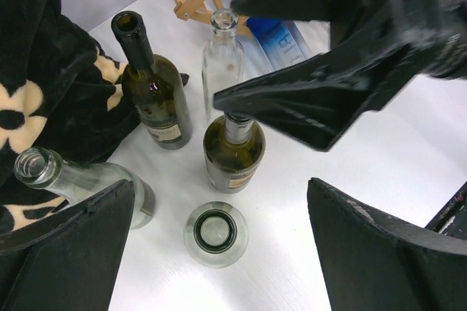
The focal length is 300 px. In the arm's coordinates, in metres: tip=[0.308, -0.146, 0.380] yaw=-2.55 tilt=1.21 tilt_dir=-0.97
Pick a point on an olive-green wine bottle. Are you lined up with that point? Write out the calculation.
Olive-green wine bottle: at (233, 136)
Where the gripper would land if lowered straight down: (223, 227)
Gap right in the image ≈ 0.012 m
Gap up in the image ≈ 0.074 m
Image right, in the arm's axes = (cos(yaw), sin(yaw)) = (cos(-2.55), sin(-2.55)) = (-0.830, -0.558)
Image up, in the arm's axes = (-sin(yaw), cos(yaw)) = (0.558, -0.830)
Move = gap right · image right + gap up · image up = 0.012 · (-0.830, -0.558) + 0.074 · (0.558, -0.830) = (0.031, -0.068) m
Goal = tip + move = (0.308, -0.146) + (0.031, -0.068) = (0.339, -0.214) m
Length of the move = √(0.031² + (-0.068)²) = 0.075 m
Lined up (within 0.02 m)? 0.075 ≥ 0.02, so no
